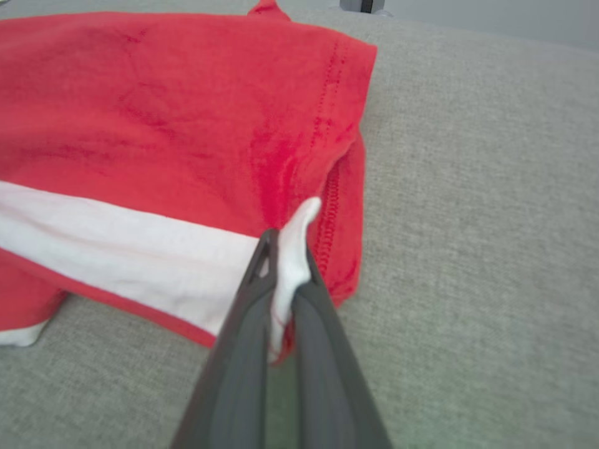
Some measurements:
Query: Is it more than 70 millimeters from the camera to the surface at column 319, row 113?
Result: Yes.
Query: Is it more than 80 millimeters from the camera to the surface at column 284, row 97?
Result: Yes.
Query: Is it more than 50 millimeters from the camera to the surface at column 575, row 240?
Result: Yes.
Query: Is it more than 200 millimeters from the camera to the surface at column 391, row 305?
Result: No.
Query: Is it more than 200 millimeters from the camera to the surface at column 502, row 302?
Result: No.
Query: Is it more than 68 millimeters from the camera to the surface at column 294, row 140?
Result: Yes.
